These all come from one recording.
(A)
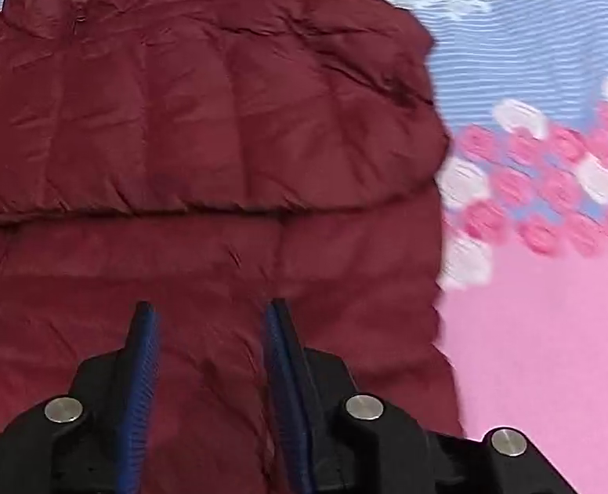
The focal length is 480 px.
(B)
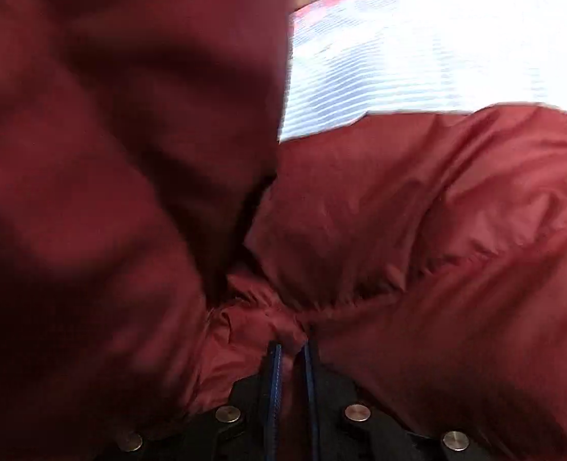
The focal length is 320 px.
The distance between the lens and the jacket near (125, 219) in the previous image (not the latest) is 25.8 cm.
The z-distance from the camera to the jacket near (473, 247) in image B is 9.8 cm.
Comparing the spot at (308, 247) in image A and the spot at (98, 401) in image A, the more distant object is the spot at (308, 247) in image A.
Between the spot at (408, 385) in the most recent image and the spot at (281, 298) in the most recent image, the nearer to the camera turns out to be the spot at (408, 385) in the most recent image.
